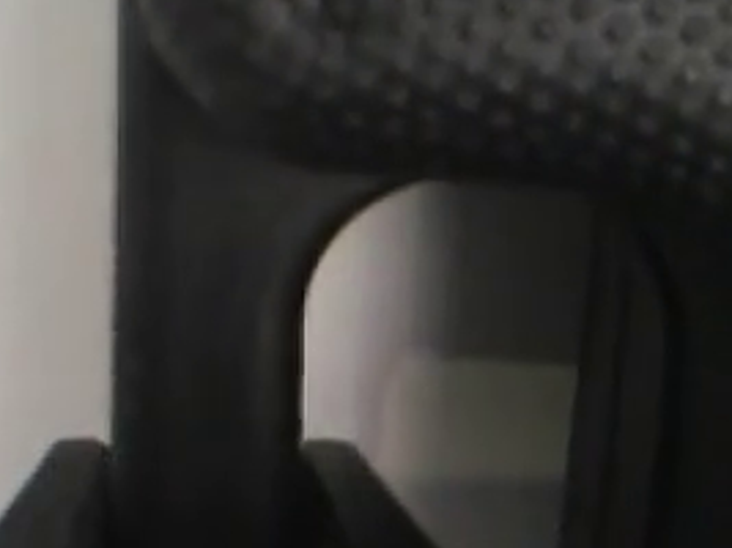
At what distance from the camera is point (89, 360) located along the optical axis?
131 mm

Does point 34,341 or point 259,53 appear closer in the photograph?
point 259,53

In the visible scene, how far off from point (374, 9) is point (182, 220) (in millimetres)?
26

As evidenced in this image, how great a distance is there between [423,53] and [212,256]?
0.027m

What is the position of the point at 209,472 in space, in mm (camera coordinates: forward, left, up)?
(93, 11, -14)

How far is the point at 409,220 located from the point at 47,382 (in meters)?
0.039

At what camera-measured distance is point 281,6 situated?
66 mm

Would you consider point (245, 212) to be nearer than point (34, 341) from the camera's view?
Yes

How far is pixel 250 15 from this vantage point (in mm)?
66

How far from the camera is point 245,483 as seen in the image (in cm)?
9.3

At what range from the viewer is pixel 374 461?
0.137m

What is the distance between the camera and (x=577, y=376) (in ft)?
0.438

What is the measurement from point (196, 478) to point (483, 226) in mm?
48

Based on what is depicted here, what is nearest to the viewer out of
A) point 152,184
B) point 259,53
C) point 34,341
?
point 259,53

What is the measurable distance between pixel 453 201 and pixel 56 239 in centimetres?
3.8

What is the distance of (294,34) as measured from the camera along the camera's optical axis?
66 millimetres

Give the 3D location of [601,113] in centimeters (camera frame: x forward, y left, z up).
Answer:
(6.8, -1.1, 0.8)

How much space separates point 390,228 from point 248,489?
1.70 inches

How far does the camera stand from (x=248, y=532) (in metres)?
0.094

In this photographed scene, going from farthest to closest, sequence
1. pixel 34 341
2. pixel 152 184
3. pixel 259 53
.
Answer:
pixel 34 341 > pixel 152 184 > pixel 259 53

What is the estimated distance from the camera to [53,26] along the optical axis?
0.401 ft

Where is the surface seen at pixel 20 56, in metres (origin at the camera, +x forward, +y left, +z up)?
(0.123, 0.032, 0.020)
